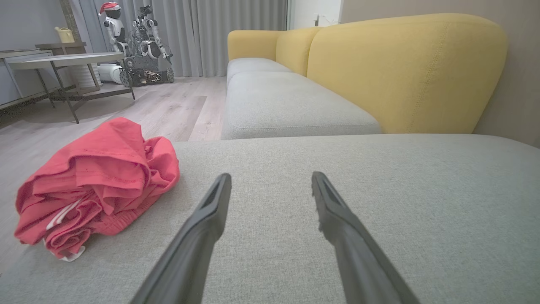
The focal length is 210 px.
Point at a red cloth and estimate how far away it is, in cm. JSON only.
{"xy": [103, 178], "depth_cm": 21.3}
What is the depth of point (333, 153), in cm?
40.6
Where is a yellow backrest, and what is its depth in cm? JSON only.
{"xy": [413, 66], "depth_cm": 63.8}
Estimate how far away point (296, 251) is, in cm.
22.6
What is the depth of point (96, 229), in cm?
22.9
